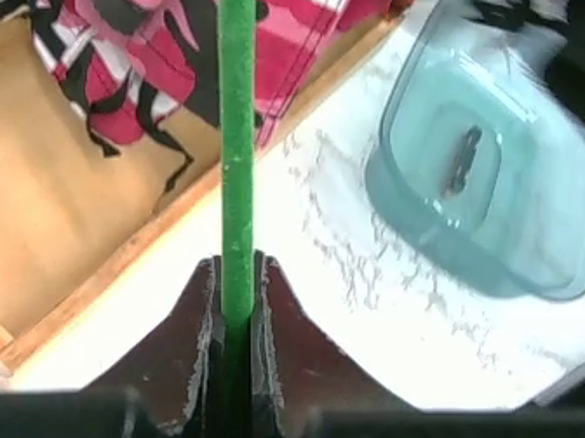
Operator: Range to the spot at pixel (404, 101), in mm? Use a full sentence.
Robot: The spot at pixel (404, 101) is at a depth of 773 millimetres.
Operator: Work out how far the spot at pixel (121, 113) is from the camera's viewpoint. Answer in mm. Use a full sentence.
Robot: The spot at pixel (121, 113) appears at a camera distance of 474 millimetres.
Operator: Is the distance from the camera to the spot at pixel (180, 129) smaller than the distance from the camera to the spot at pixel (479, 139)? Answer yes or no.
Robot: Yes.
Operator: I'd like to know the distance between the spot at pixel (404, 101) and the spot at pixel (121, 113). Answer in mm. Use a full sentence.
Robot: The distance from the spot at pixel (404, 101) to the spot at pixel (121, 113) is 393 millimetres.
Operator: Is the spot at pixel (373, 13) nearer the camera than the spot at pixel (39, 42), or is it the reverse? Use a full sentence.
Robot: The spot at pixel (373, 13) and the spot at pixel (39, 42) differ in depth, and the closer of them is the spot at pixel (373, 13).
Operator: Can you tell how far the spot at pixel (568, 263) is from the camera, in mm? Use a full sentence.
Robot: By my estimate, the spot at pixel (568, 263) is 639 millimetres from the camera.
Operator: I want to know how far the spot at pixel (180, 129) is from the spot at pixel (568, 263). Answer in mm. Use a full sentence.
Robot: Going straight from the spot at pixel (180, 129) to the spot at pixel (568, 263) covers 375 millimetres.
